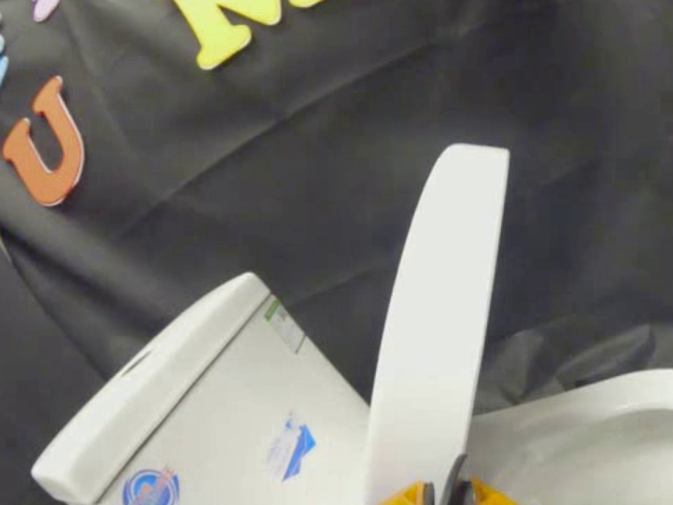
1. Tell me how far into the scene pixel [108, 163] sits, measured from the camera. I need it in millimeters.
1031 mm
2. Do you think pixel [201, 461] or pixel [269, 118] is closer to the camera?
pixel [201, 461]
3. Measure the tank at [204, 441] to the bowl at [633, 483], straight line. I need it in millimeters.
440 mm
